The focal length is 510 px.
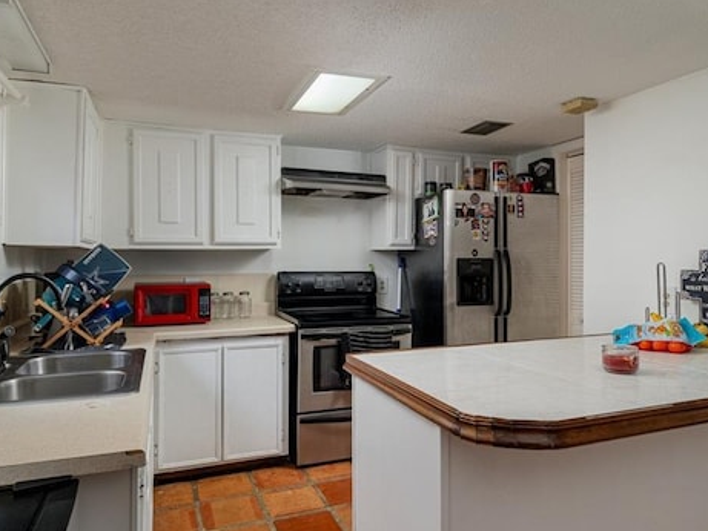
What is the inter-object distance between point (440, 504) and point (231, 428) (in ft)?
7.24

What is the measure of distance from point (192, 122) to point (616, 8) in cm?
246

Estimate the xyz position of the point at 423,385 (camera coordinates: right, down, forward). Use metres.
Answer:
(0.19, 0.32, 1.37)

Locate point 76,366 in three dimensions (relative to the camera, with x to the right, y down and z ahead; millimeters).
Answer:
(-1217, 438, 2292)

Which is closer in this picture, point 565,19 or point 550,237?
point 565,19

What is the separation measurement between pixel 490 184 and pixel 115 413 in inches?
120

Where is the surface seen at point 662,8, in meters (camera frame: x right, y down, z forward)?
(1.08, -0.90, 1.68)

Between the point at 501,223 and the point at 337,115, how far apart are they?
57.3 inches

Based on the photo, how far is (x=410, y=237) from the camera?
3979mm

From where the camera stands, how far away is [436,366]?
5.28 feet

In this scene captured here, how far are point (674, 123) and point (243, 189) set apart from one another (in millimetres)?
2561

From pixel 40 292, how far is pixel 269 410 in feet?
4.98

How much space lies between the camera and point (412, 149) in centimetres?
393

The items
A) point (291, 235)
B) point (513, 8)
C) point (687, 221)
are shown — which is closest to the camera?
point (513, 8)

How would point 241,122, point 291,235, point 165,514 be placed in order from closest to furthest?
1. point 165,514
2. point 241,122
3. point 291,235

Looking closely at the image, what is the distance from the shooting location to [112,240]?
3.24 metres

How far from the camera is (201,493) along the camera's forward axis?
2.99 metres

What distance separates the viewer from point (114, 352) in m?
2.37

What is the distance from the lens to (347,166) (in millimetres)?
4118

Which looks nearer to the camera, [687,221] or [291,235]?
[687,221]

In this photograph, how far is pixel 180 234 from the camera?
132 inches

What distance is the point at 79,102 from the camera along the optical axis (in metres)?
2.57

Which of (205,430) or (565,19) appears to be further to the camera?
(205,430)
